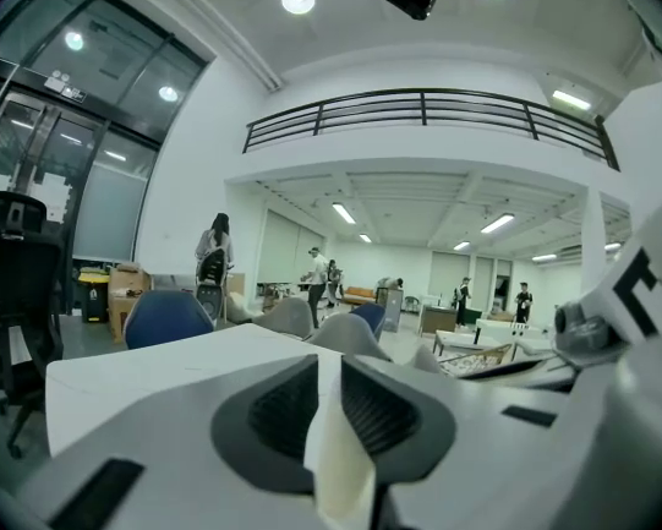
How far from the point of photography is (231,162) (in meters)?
2.77

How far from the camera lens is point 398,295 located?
408.7 centimetres

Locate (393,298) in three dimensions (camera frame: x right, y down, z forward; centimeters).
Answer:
(145.4, 77.4, 412.5)

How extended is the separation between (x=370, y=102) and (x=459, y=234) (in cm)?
387.4

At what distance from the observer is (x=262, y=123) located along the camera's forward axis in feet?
9.22

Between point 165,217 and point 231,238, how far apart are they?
3.961ft

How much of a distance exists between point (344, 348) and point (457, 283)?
190.02 inches

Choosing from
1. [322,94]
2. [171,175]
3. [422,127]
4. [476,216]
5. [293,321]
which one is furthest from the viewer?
[476,216]

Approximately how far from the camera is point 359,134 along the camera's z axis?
192.7 cm

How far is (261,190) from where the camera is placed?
3.55 metres

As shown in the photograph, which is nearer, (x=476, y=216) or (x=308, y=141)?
(x=308, y=141)

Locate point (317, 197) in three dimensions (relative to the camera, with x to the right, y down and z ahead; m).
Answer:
(-0.295, -1.468, 3.862)

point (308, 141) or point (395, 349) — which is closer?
point (308, 141)

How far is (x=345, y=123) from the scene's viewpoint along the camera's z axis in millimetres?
2179

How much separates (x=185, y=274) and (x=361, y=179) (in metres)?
3.00

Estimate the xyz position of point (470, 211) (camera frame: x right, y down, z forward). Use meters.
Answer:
(2.767, -1.076, 3.059)

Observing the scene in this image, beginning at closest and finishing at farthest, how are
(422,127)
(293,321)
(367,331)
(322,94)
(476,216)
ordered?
(367,331)
(293,321)
(422,127)
(322,94)
(476,216)

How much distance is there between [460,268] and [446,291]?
30.00 inches

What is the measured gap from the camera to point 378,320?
117.8 centimetres

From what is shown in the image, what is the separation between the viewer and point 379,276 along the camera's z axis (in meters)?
5.31

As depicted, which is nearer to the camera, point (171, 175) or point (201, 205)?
point (171, 175)

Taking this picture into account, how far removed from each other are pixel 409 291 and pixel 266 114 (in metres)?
5.45

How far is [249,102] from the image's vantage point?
2728 mm
